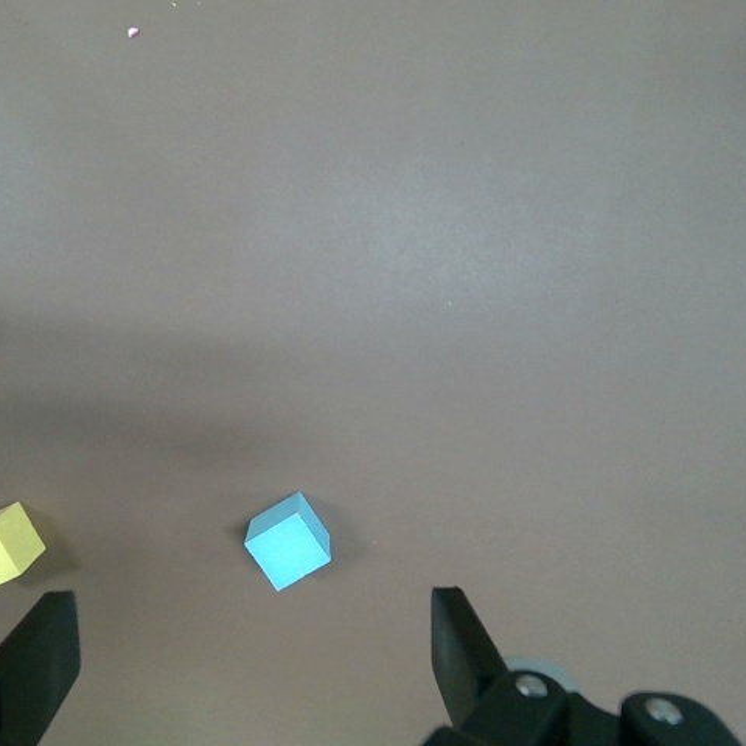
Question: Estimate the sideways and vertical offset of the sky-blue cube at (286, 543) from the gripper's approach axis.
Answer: Go 0.6 centimetres to the right and 14.6 centimetres down.

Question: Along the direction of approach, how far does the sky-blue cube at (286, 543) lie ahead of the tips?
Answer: About 39.3 centimetres, forward only.

